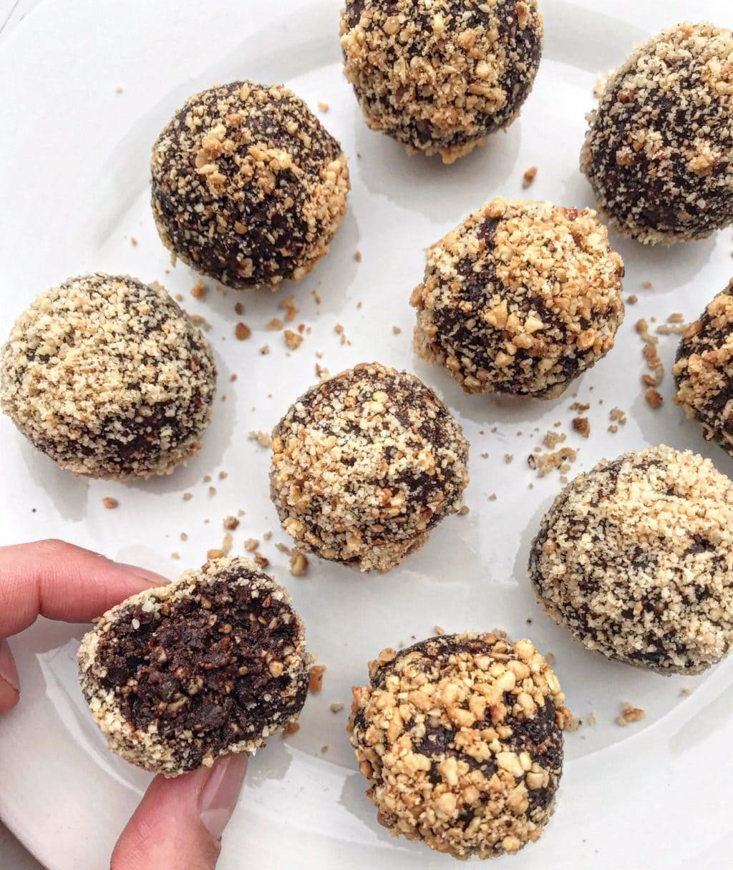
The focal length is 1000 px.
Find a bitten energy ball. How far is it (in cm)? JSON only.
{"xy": [196, 668], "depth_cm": 15.3}
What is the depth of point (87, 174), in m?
0.188
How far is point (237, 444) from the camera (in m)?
0.186
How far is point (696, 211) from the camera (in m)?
0.163
